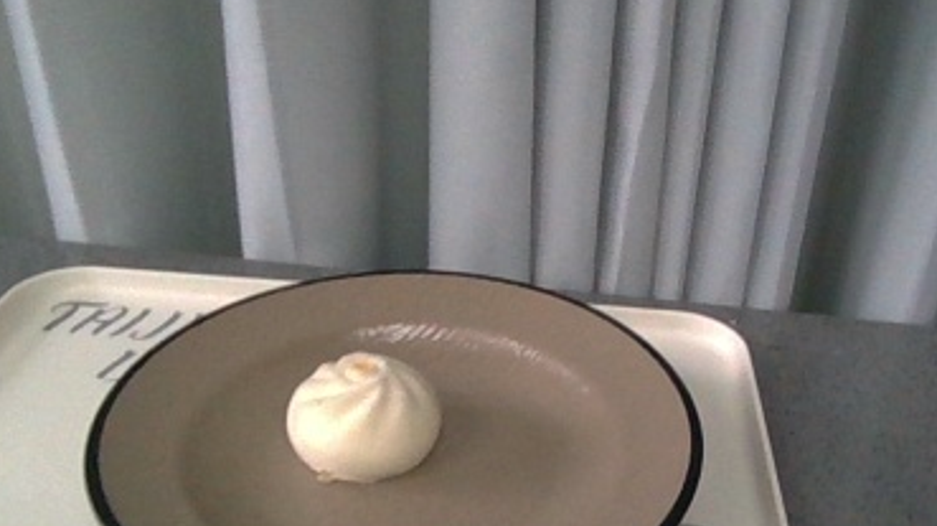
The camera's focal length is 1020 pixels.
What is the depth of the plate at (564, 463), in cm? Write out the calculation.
Physical span ≈ 22.1 cm
Edge pixels: (87, 456), (702, 456)
Span in the image = 702 - 87 = 615 px
Distance from the camera = focal length · physical span / span in the image = 1020 · 22.1 / 615 = 36.7 cm
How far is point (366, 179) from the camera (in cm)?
57.7
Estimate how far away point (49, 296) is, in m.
0.56
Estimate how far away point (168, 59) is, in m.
0.56
